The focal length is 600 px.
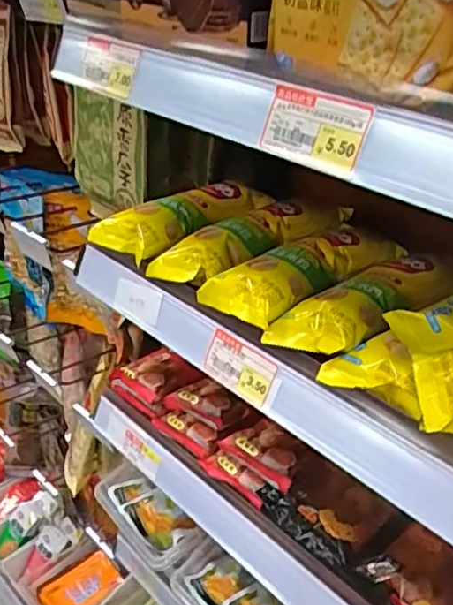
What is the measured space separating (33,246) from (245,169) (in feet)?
0.95

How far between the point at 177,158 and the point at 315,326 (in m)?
0.32

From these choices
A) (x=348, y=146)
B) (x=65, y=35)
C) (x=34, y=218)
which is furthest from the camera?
(x=34, y=218)

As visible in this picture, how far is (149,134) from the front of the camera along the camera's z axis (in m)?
0.63

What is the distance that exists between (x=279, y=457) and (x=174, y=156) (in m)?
0.35

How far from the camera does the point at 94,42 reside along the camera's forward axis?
517 millimetres

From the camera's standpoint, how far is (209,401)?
0.62m

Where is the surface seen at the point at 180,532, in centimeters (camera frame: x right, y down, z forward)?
(-5.8, 29.0, 75.4)

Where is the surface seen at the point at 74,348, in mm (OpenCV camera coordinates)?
(-304, 92, 1217)

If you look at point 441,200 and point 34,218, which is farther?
point 34,218

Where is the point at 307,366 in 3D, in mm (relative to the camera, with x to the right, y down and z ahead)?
(61, 48, 449)

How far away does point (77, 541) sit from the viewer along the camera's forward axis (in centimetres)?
134.6

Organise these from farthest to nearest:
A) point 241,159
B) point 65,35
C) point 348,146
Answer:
point 241,159, point 65,35, point 348,146

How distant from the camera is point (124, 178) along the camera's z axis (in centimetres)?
69.2

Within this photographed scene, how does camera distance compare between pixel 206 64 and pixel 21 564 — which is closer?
pixel 206 64

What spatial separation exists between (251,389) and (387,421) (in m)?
0.12

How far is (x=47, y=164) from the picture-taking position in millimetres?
1037

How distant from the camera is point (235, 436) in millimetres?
583

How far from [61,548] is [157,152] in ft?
3.32

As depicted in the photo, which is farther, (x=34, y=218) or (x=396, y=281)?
(x=34, y=218)

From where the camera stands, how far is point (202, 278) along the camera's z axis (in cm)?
52.5

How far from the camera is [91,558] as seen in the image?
1300mm

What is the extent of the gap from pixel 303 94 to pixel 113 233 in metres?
0.28
